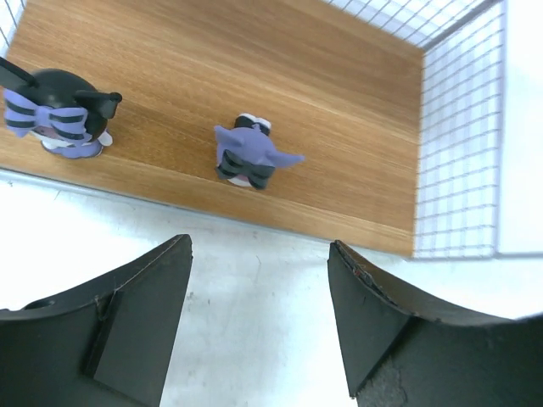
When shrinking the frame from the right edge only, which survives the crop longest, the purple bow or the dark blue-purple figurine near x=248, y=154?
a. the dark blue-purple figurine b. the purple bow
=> b
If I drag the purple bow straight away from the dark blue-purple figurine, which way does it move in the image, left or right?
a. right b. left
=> b
